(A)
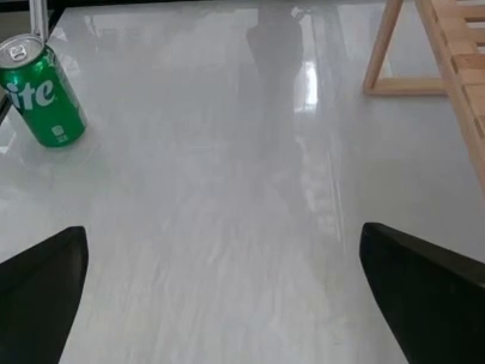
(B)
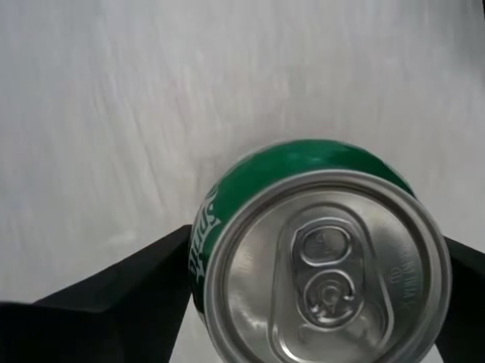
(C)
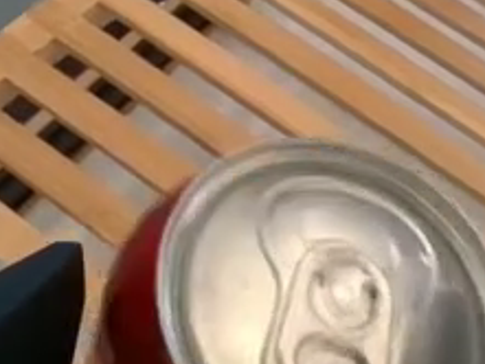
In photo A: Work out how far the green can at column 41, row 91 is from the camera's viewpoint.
Around 38.7 centimeters.
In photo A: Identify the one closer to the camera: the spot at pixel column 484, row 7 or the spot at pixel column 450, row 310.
The spot at pixel column 450, row 310.
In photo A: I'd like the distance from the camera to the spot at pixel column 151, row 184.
Around 43.0 centimeters.
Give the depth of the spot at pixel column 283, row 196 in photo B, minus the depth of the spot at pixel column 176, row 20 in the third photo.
-22.1 centimeters.
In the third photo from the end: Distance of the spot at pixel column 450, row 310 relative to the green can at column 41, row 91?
Around 41.5 centimeters.
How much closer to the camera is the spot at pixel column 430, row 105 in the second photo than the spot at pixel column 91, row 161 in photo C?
7.2 centimeters.
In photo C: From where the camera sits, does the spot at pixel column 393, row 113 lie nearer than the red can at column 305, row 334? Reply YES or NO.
NO.
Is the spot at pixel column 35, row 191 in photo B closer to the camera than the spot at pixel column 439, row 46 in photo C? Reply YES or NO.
YES.
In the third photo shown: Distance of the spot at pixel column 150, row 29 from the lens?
Around 28.3 centimeters.
